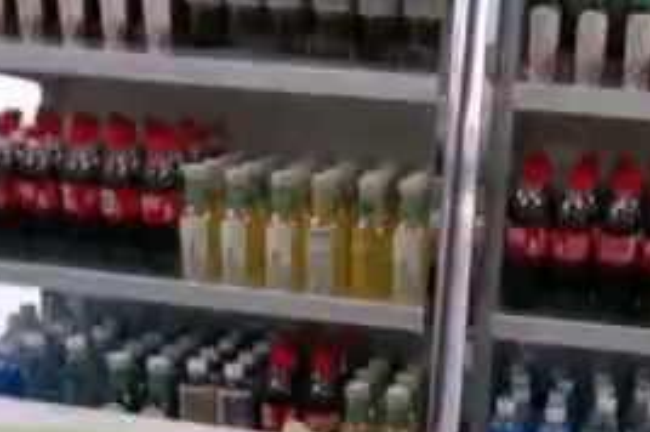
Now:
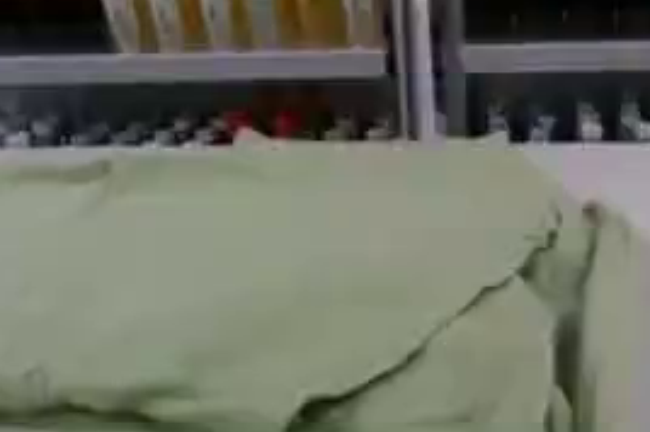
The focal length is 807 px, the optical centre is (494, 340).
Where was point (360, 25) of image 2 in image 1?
[404, 285]
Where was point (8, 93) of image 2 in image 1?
[76, 296]
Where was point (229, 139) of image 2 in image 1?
[268, 365]
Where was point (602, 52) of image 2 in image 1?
[622, 336]
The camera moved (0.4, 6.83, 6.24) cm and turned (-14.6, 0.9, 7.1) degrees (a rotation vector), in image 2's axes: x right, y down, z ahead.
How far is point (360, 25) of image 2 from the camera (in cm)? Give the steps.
In image 1: (404, 285)
Lens distortion: small
With the camera's turn undone = (404, 285) rotated by (14.6, -0.9, -7.1) degrees = (367, 84)
Parallax in y = 84 − 25 = 59 px
Pixels from centre = 84 − 340 = -256 px
Depth = (focal length × move down − pixels from centre × move ahead) / parallax = (807 × 6.83 − (-256) × 6.24) / 59 = (5511.81 − (-1597.44)) / 59 = 7109.25 / 59 = 120.5 cm
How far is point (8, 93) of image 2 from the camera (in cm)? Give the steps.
In image 1: (76, 296)
Lens distortion: too large to triangulate
Estimated depth ≈ 151.2 cm
